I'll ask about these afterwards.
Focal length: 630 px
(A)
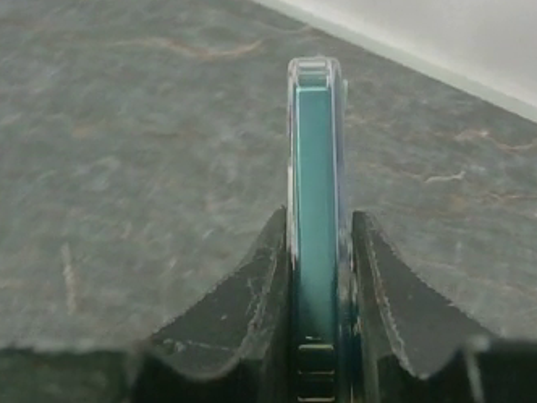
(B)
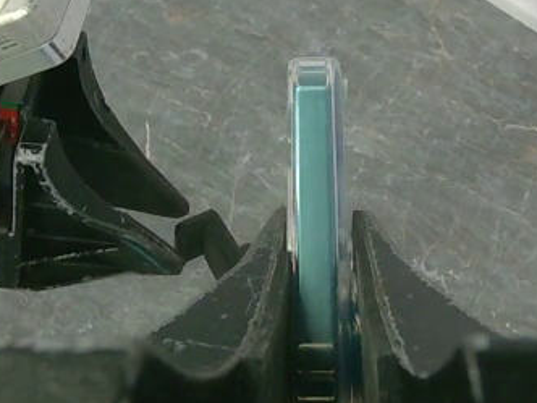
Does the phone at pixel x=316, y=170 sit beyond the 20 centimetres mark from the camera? No
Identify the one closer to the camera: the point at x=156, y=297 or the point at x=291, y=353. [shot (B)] point at x=291, y=353
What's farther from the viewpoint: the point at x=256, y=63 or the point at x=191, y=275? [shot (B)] point at x=256, y=63
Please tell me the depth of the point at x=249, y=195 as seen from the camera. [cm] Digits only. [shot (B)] 56.4
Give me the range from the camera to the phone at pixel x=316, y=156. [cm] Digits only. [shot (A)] 11.9
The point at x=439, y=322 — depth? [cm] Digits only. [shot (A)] 8.4
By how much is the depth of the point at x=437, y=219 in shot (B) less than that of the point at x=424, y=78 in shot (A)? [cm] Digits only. 13.5
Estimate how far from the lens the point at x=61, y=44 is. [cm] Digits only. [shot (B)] 22.2
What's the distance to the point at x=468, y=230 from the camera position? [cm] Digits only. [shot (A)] 57.4
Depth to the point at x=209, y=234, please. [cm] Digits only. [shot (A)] 59.1
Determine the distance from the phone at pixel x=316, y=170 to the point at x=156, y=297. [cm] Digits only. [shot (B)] 42.5
